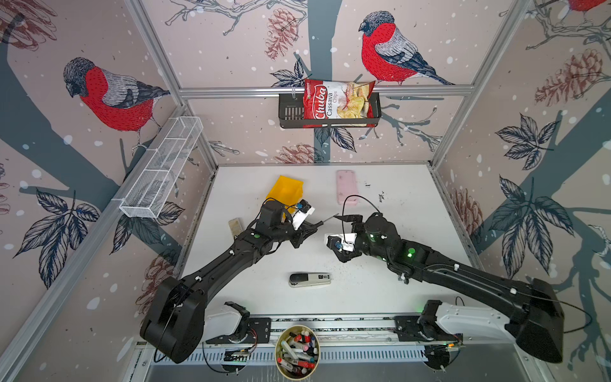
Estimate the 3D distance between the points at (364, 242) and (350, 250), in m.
0.047
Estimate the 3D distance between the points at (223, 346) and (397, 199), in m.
0.886
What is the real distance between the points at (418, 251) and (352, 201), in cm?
50.4
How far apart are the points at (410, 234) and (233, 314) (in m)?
0.730
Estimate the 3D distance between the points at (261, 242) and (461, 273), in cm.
46.7
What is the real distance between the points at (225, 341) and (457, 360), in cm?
71.0
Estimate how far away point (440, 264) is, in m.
0.496
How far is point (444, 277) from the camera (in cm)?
49.6
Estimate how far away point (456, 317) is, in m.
0.590
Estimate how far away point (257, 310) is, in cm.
79.3
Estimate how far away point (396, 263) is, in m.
0.556
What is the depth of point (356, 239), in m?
0.652
